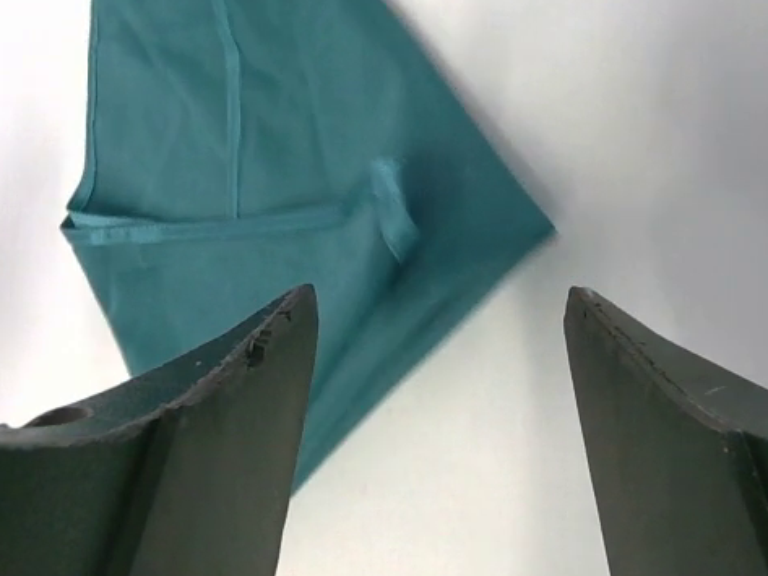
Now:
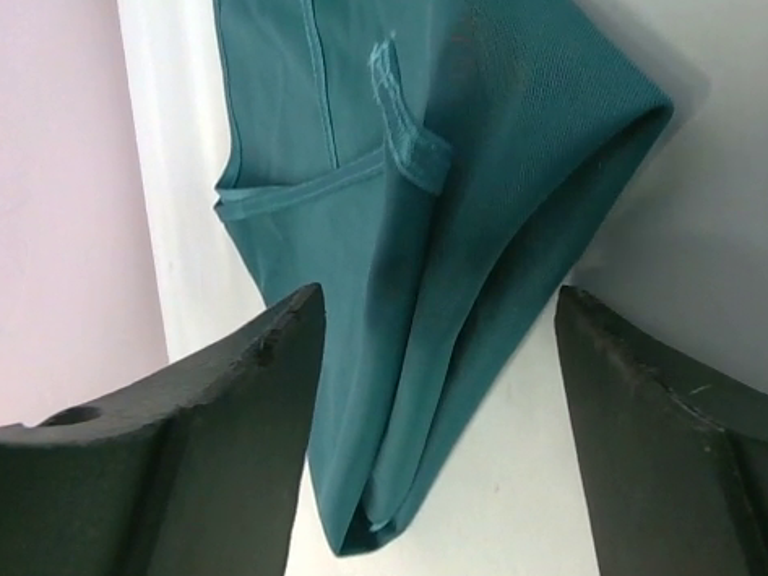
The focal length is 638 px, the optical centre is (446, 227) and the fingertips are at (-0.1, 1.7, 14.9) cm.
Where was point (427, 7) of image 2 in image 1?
[383, 125]
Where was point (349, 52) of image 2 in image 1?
[275, 128]
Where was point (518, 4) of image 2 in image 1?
[463, 151]
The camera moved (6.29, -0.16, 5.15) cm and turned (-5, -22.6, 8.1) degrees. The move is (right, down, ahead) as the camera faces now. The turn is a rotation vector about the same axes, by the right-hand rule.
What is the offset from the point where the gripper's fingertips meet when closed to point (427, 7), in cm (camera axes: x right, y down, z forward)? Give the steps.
In image 1: (383, 125)
Lens distortion: small
Corrected for the turn = (383, 125) rotated by (5, 22.6, -8.1) degrees = (622, 54)
Parallax in x = 622 - 427 = 195 px
Pixels from centre = 622 - 446 = 176 px
Depth = (focal length · move right - pixels from centre · move ahead) / parallax = (638 · 6.29 - 176 · 5.15) / 195 = (4013.02 - 906.4) / 195 = 3106.62 / 195 = 15.9 cm
Right of the camera = (x - centre x) · depth / focal length = (427 - 446) · 15.9 / 638 = -0.5 cm
Down from the camera = (y - centre y) · depth / focal length = (7 - 227) · 15.9 / 638 = -5.5 cm
Offset = (right, down, depth) - fingertips = (-0.5, -5.5, 15.9) - (-0.1, 1.7, 14.9) = (-0.4, -7.2, 1.0) cm
Is that point where the fingertips would close? no
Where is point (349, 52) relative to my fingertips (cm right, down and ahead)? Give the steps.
In image 1: (275, 128)
Lens distortion: small
Corrected for the turn = (275, 128) rotated by (5, 22.6, -8.1) degrees = (514, 81)
Parallax in x = 514 - 349 = 165 px
Pixels from centre = 514 - 446 = 68 px
Depth = (focal length · move right - pixels from centre · move ahead) / parallax = (638 · 6.29 - 68 · 5.15) / 165 = (4013.02 - 350.2) / 165 = 3662.82 / 165 = 22.2 cm
Right of the camera = (x - centre x) · depth / focal length = (349 - 446) · 22.2 / 638 = -3.4 cm
Down from the camera = (y - centre y) · depth / focal length = (52 - 227) · 22.2 / 638 = -6.1 cm
Offset = (right, down, depth) - fingertips = (-3.4, -6.1, 22.2) - (-0.1, 1.7, 14.9) = (-3.3, -7.8, 7.3) cm
Is that point where the fingertips would close? no
